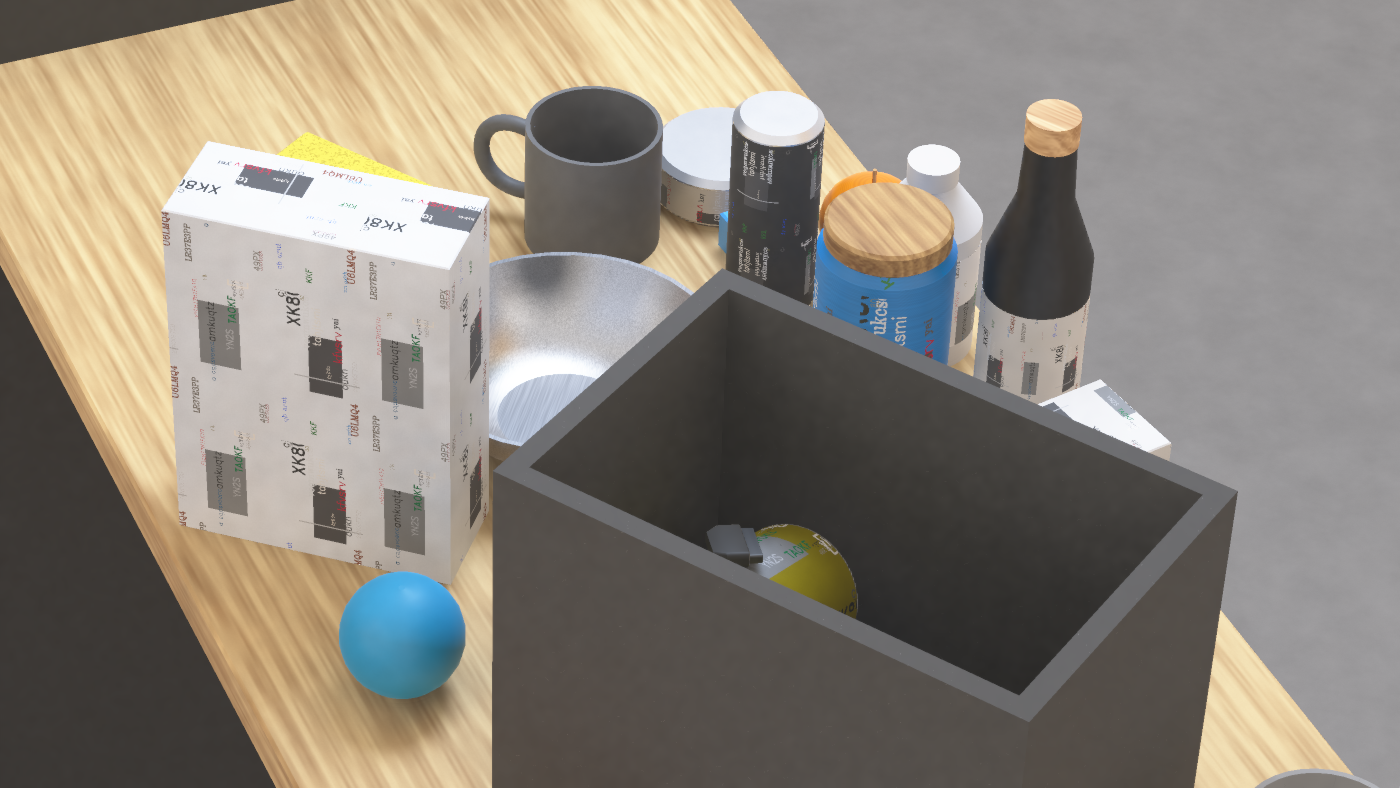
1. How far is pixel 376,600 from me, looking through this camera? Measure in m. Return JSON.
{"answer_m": 2.20}
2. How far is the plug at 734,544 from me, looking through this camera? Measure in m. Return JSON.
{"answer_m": 2.12}
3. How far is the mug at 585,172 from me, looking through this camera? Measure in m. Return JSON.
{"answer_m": 2.48}
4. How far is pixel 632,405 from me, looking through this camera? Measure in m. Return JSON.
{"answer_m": 2.12}
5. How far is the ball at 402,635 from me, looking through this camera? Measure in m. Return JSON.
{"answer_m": 2.19}
